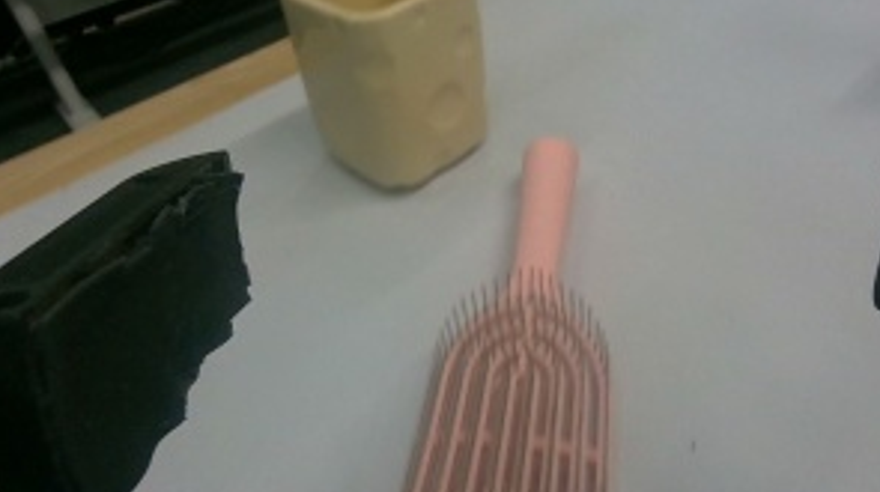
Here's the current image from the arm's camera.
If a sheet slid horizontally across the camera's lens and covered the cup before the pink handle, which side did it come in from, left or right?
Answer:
left
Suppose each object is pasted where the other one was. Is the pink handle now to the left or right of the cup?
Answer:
left
